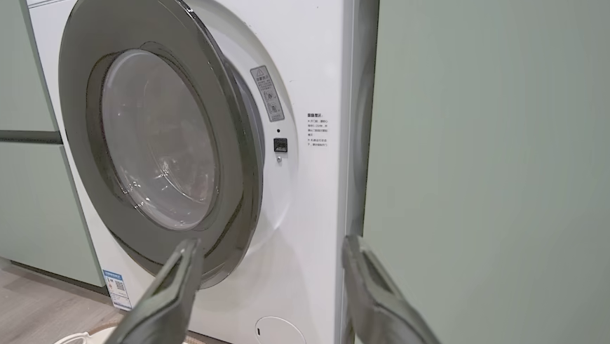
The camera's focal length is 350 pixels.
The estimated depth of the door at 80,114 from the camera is 610 mm.
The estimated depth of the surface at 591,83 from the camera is 403 mm.
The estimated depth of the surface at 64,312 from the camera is 861 mm.
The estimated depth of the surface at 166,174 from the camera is 663 mm.
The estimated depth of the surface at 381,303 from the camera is 75 mm.
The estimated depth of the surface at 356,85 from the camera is 484 mm.
